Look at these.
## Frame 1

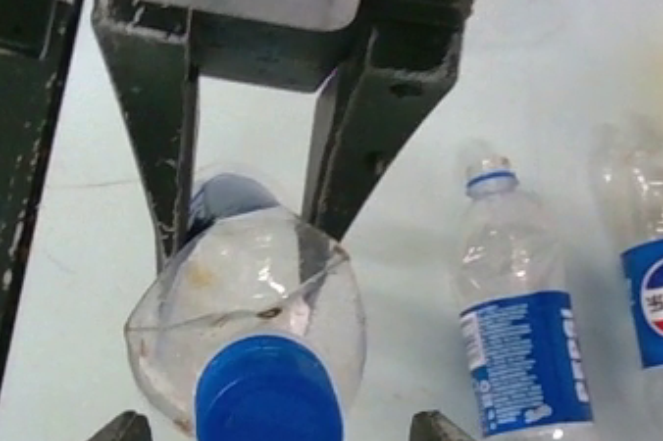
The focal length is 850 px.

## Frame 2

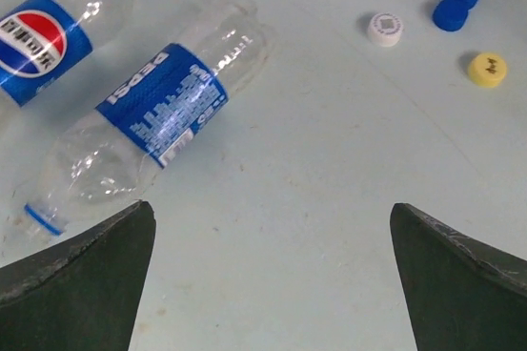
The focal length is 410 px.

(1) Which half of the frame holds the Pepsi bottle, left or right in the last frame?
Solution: Left
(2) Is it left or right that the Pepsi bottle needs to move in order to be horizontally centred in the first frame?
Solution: Left
